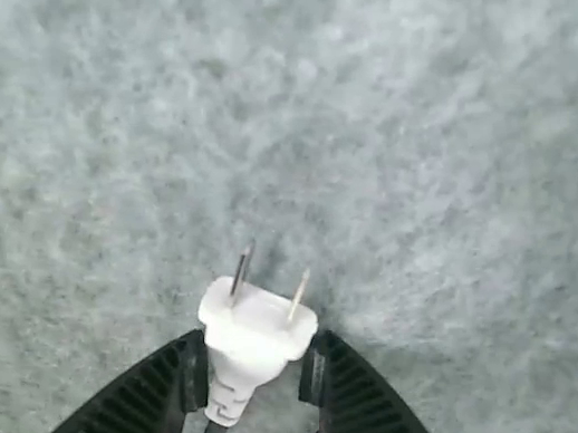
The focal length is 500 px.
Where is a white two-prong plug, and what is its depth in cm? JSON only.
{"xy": [249, 317], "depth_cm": 11.0}
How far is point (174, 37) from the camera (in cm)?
9.2
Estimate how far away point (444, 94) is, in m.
0.091
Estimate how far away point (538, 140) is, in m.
0.093
